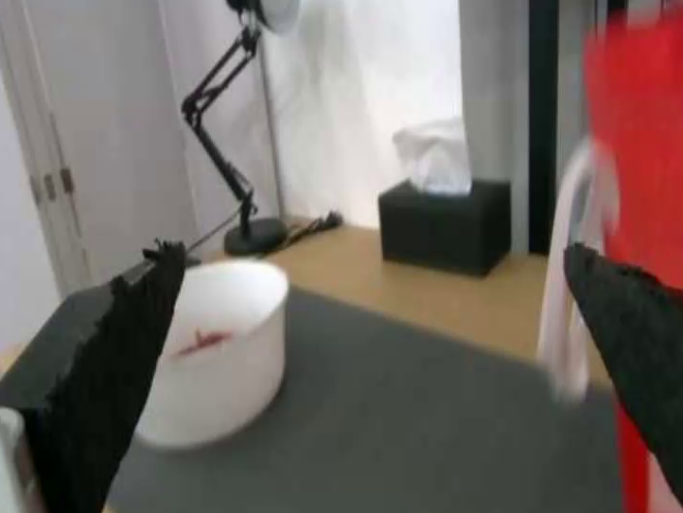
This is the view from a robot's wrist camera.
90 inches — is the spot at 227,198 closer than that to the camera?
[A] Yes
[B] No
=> A
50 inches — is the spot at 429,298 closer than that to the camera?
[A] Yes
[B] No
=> A
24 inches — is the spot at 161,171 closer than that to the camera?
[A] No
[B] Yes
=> A
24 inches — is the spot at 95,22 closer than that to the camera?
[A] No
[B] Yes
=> A
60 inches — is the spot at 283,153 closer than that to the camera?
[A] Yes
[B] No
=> A
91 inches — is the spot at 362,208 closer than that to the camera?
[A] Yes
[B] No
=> A
